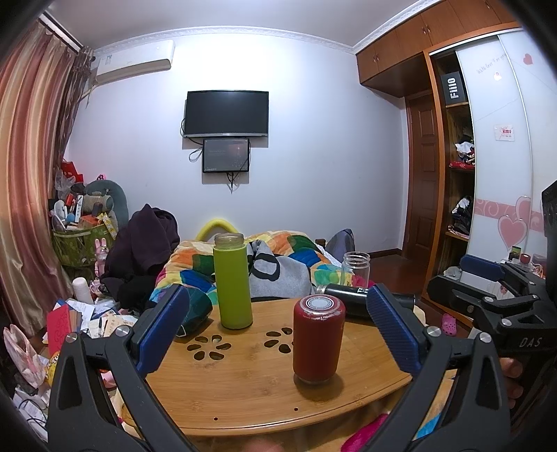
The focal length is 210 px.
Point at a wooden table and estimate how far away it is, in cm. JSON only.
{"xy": [244, 386], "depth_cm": 23.1}
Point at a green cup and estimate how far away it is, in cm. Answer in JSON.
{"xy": [232, 282], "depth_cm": 36.3}
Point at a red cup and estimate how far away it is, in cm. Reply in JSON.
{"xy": [319, 339], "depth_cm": 20.9}
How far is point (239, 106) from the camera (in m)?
1.655
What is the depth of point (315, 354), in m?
0.213
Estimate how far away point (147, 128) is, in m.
1.534
